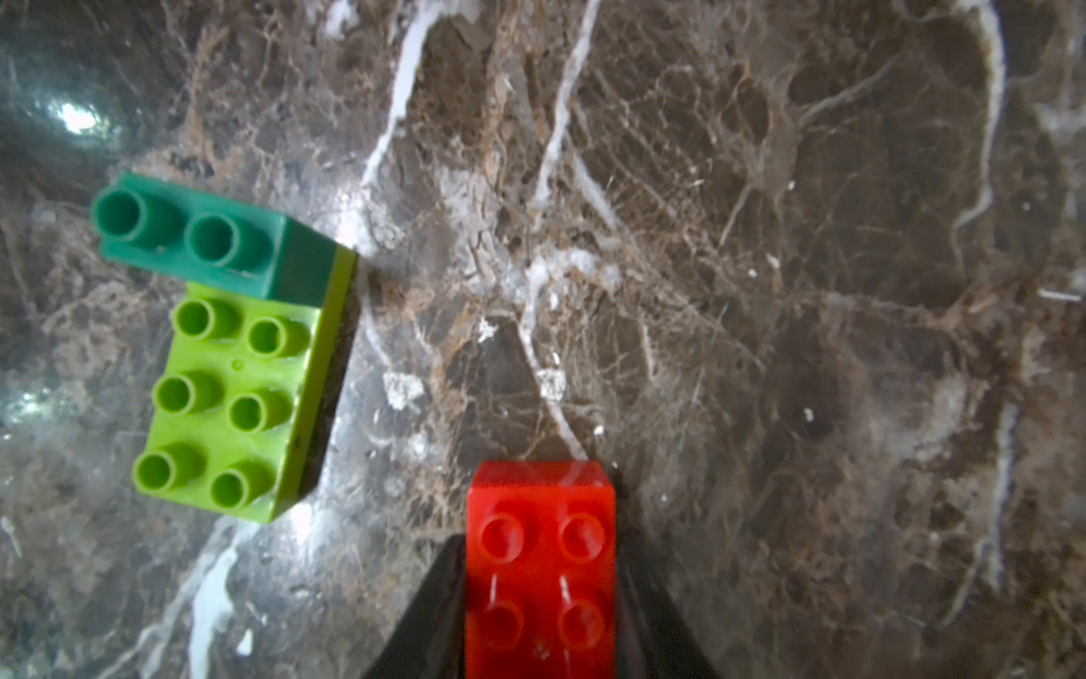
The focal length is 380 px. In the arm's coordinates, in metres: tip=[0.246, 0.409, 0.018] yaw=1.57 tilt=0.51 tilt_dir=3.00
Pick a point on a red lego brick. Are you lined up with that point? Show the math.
Red lego brick: pixel (540, 565)
Spot straight below the gripper: (544, 554)
Error right in the picture ≈ -0.002 m
Error up in the picture ≈ 0.006 m, after correcting for the viewing angle (in raw pixels, the point is below the landing spot)
Picture right, in the arm's axes = (cos(yaw), sin(yaw)) = (cos(1.57), sin(1.57)) = (0.001, 1.000)
Picture up, in the arm's axes = (-sin(yaw), cos(yaw)) = (-1.000, 0.001)
Move = error right × picture right + error up × picture up = -0.002 × (0.001, 1.000) + 0.006 × (-1.000, 0.001) = (-0.006, -0.002) m
Target = tip + move = (0.246, 0.409) + (-0.006, -0.002) = (0.240, 0.407) m
Length of the move = √((-0.006)² + (-0.002)²) = 0.006 m
Lined up (within 0.02 m)? 0.006 < 0.02, so yes
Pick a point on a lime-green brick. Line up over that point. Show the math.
Lime-green brick: pixel (234, 399)
Spot straight below the gripper: (544, 554)
Error right in the picture ≈ -0.070 m
Error up in the picture ≈ 0.037 m
Picture right, in the arm's axes = (cos(yaw), sin(yaw)) = (cos(1.57), sin(1.57)) = (0.001, 1.000)
Picture up, in the arm's axes = (-sin(yaw), cos(yaw)) = (-1.000, 0.001)
Move = error right × picture right + error up × picture up = -0.070 × (0.001, 1.000) + 0.037 × (-1.000, 0.001) = (-0.037, -0.070) m
Target = tip + move = (0.246, 0.409) + (-0.037, -0.070) = (0.209, 0.339) m
Length of the move = √((-0.037)² + (-0.070)²) = 0.079 m
Lined up before the move (within 0.02 m)? 0.079 ≥ 0.02, so no
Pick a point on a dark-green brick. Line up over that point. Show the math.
Dark-green brick: pixel (194, 242)
Spot straight below the gripper: (544, 554)
Error right in the picture ≈ -0.064 m
Error up in the picture ≈ 0.064 m
Picture right, in the arm's axes = (cos(yaw), sin(yaw)) = (cos(1.57), sin(1.57)) = (0.001, 1.000)
Picture up, in the arm's axes = (-sin(yaw), cos(yaw)) = (-1.000, 0.001)
Move = error right × picture right + error up × picture up = -0.064 × (0.001, 1.000) + 0.064 × (-1.000, 0.001) = (-0.064, -0.064) m
Target = tip + move = (0.246, 0.409) + (-0.064, -0.064) = (0.182, 0.345) m
Length of the move = √((-0.064)² + (-0.064)²) = 0.091 m
Lined up before the move (within 0.02 m)? 0.091 ≥ 0.02, so no
